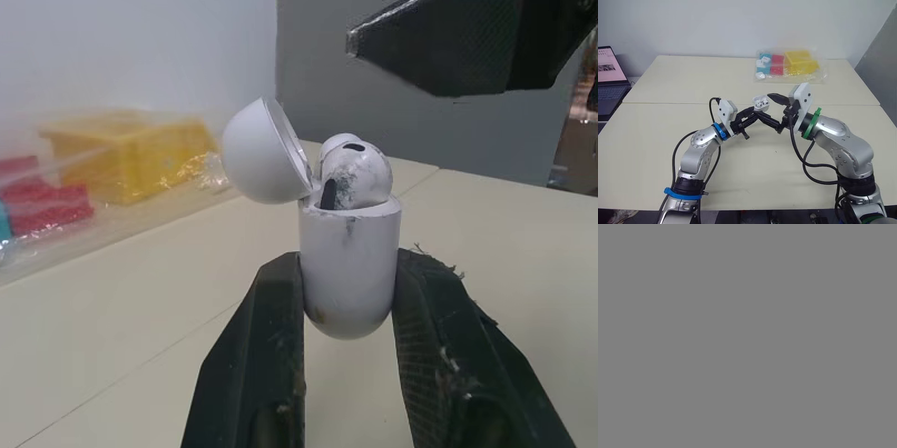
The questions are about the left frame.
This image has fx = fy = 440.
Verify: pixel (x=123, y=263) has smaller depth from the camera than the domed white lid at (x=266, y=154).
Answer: No.
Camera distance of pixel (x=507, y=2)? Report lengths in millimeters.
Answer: Roughly 101mm.
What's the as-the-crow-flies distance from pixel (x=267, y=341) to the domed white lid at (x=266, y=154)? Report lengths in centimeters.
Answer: Roughly 3.3cm.
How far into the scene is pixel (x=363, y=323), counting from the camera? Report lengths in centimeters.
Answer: Roughly 8.3cm.
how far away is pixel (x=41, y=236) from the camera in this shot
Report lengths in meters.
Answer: Roughly 0.388m.
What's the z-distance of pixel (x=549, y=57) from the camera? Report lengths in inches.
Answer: Roughly 4.5in.
